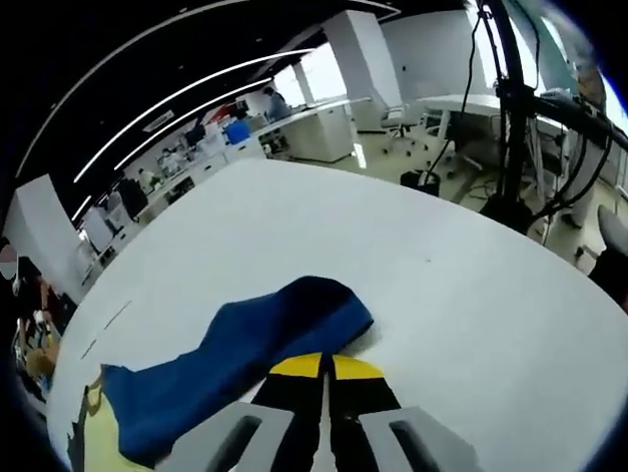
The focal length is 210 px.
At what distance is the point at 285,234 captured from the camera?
217 mm

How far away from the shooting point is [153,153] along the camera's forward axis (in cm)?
409.0

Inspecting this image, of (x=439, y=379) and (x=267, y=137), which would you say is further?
(x=267, y=137)

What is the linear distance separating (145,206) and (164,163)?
3414 mm

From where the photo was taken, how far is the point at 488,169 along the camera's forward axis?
59.20 inches

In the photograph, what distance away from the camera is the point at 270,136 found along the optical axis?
325.3cm

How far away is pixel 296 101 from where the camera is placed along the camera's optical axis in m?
4.309

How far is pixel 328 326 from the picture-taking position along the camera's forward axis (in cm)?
11.3

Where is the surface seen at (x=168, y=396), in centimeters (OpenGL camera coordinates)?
(-11.5, -11.9, -9.8)

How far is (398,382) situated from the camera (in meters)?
0.087

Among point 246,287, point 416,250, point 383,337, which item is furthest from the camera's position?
point 246,287

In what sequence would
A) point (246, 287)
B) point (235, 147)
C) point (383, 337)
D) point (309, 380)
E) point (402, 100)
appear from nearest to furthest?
point (309, 380) < point (383, 337) < point (246, 287) < point (235, 147) < point (402, 100)

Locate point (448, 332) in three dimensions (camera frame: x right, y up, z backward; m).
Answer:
(0.079, -0.055, -0.097)

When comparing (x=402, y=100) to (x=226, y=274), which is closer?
(x=226, y=274)

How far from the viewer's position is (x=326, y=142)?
8.151 feet

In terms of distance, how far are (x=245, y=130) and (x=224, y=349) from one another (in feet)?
7.722

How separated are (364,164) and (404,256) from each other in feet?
7.752

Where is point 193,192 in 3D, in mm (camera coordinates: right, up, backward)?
(-337, 127, -521)

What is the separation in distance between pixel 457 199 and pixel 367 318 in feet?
5.426

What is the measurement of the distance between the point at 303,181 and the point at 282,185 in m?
0.035

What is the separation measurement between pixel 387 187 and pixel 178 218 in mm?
424

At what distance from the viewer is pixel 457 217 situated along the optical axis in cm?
15.9
